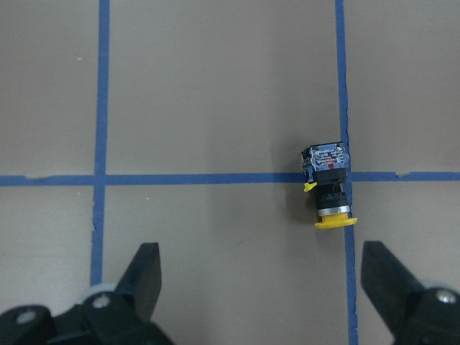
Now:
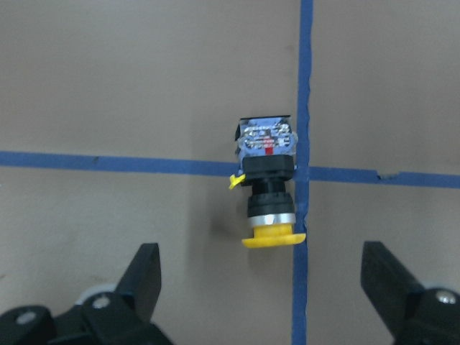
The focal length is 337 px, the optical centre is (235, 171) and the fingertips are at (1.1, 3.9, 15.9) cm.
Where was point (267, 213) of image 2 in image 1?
[332, 206]
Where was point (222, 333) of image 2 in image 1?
[300, 284]
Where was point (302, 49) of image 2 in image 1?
[340, 89]
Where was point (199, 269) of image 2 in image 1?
[283, 244]
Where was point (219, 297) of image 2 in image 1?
[297, 261]
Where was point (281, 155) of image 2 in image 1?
[339, 168]
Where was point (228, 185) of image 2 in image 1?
[303, 189]
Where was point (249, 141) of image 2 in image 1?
[318, 161]
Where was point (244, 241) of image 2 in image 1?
[315, 224]
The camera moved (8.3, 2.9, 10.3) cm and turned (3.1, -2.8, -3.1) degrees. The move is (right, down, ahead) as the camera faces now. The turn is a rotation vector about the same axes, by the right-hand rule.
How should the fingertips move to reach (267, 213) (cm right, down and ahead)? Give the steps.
In image 1: (332, 206)
Lens distortion: small
Corrected for the turn = (332, 206) rotated by (-3.1, 2.8, 3.1) degrees = (348, 231)
Disparity in x = 348 - 267 = 81 px
Pixels from centre = 348 - 235 = 113 px
Depth = (focal length · move right - pixels from centre · move ahead) / disparity = (337 · 8.3 - 113 · 10.3) / 81 = (2797.1 - 1163.9) / 81 = 1633.2 / 81 = 20.2 cm
Right of the camera = (x - centre x) · depth / focal length = (267 - 235) · 20.2 / 337 = 1.9 cm
Down from the camera = (y - centre y) · depth / focal length = (213 - 171) · 20.2 / 337 = 2.5 cm
From the fingertips = (right, down, depth) - fingertips = (1.9, 2.5, 20.2) - (1.1, 3.9, 15.9) = (0.8, -1.4, 4.3) cm
If I closed now, would that point be between the fingertips? no
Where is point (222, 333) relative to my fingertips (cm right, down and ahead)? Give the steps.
In image 1: (300, 284)
Lens distortion: small
Corrected for the turn = (300, 284) rotated by (-3.1, 2.8, 3.1) degrees = (312, 310)
Disparity in x = 312 - 222 = 90 px
Pixels from centre = 312 - 235 = 77 px
Depth = (focal length · move right - pixels from centre · move ahead) / disparity = (337 · 8.3 - 77 · 10.3) / 90 = (2797.1 - 793.1) / 90 = 2004 / 90 = 22.3 cm
Right of the camera = (x - centre x) · depth / focal length = (222 - 235) · 22.3 / 337 = -0.9 cm
Down from the camera = (y - centre y) · depth / focal length = (333 - 171) · 22.3 / 337 = 10.7 cm
From the fingertips = (right, down, depth) - fingertips = (-0.9, 10.7, 22.3) - (1.1, 3.9, 15.9) = (-2.0, 6.8, 6.4) cm
If I closed now, would that point be between the fingertips? no
